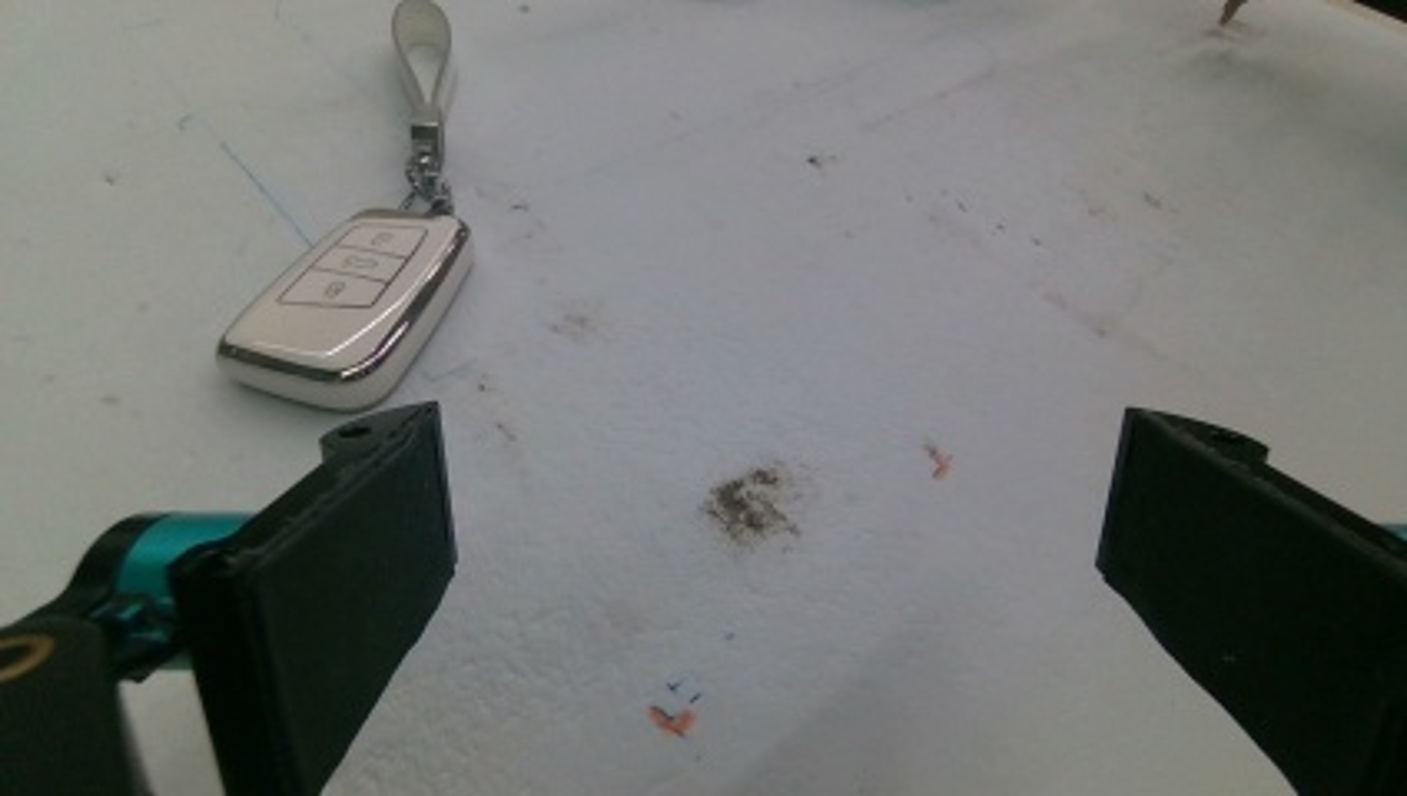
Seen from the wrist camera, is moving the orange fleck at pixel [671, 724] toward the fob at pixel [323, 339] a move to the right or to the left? Left
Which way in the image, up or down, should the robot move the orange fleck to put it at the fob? Up
